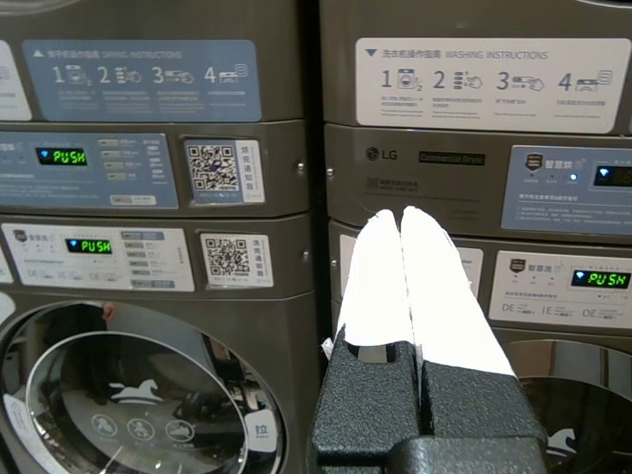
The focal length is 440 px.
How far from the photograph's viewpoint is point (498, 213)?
52.0 centimetres

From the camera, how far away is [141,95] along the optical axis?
1.902 feet

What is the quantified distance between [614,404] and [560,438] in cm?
10.2

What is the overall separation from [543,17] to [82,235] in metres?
0.660

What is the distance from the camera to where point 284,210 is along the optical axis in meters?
0.634

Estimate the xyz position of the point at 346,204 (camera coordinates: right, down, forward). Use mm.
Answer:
(43, -43, 588)

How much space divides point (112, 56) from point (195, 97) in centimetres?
10.5

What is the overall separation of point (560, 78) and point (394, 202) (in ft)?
0.750

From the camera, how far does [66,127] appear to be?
2.013 ft

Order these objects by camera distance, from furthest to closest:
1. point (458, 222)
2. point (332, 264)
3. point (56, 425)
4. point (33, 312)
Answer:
1. point (56, 425)
2. point (33, 312)
3. point (332, 264)
4. point (458, 222)

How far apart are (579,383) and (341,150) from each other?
478 millimetres

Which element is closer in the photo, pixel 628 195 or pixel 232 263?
pixel 628 195

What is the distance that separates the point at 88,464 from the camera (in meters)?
0.935

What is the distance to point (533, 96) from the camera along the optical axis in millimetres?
457

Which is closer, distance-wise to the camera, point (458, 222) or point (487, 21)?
point (487, 21)

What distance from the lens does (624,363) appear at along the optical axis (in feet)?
1.892

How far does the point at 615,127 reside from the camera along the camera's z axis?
44.9cm

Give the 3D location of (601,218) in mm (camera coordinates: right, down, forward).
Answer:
(338, -22, 493)

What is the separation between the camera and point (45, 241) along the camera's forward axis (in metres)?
0.701

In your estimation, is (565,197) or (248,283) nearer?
(565,197)

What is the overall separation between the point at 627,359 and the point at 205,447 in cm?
74.2

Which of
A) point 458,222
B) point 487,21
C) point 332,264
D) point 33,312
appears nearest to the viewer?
point 487,21

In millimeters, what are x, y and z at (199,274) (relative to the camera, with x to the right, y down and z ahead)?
(-172, 56, 688)
